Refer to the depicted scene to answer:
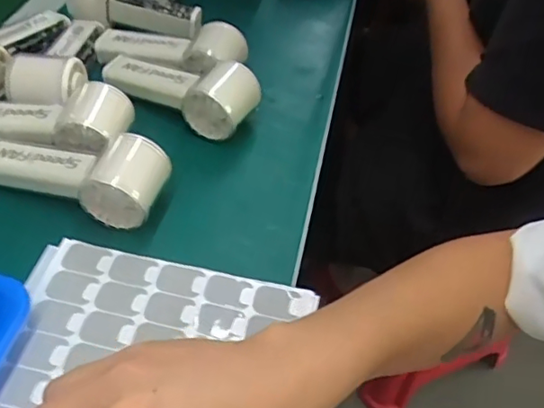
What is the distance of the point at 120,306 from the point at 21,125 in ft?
0.653

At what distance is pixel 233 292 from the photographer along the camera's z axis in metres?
0.409

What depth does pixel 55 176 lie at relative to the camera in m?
0.440

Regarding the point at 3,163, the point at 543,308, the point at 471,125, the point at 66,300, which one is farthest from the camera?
the point at 471,125

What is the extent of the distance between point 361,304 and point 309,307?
0.091 meters

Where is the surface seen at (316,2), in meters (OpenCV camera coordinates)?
(0.059, -0.266, 0.740)

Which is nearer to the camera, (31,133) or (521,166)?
(31,133)

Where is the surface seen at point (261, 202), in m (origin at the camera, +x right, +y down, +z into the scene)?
(-0.010, -0.001, 0.488)

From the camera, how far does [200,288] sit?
40.8 centimetres

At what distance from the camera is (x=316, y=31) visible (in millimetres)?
703

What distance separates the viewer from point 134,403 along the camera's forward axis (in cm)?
22.0

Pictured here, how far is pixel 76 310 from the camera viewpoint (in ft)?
1.270

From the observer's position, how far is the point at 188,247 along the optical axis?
1.536ft

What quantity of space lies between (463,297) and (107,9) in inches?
19.84

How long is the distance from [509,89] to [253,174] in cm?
26.6

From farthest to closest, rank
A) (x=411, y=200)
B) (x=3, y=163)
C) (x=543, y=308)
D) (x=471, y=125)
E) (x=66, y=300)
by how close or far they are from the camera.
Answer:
(x=411, y=200)
(x=471, y=125)
(x=3, y=163)
(x=66, y=300)
(x=543, y=308)

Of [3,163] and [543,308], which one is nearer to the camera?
[543,308]

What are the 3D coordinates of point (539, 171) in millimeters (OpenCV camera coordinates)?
(289, -35, 604)

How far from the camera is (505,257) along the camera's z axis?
36.5 centimetres

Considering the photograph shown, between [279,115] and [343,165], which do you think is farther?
[343,165]

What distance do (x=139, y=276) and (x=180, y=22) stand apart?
33.1cm

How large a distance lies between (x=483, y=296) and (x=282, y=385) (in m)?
0.160

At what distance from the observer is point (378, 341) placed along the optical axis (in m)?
0.291
